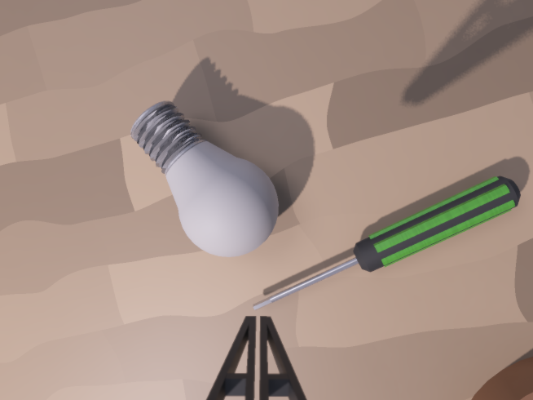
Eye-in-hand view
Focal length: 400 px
gripper axis vs the bulb located at x=209, y=184: inside 15 millimeters?
No

Compute the displacement from the fingertips to the screwdriver located at x=422, y=230 in the end-effector frame.
Relative to the jaws and in their own frame, the screwdriver located at x=422, y=230 is 74 millimeters to the right, 7 millimeters up and 69 millimeters forward.

Vertically, in the gripper's view, how far is pixel x=415, y=141 from the jaws' center line?
In the eye-in-hand camera, the up/down gap between the gripper's aim and pixel x=415, y=141 is 44 millimeters up.

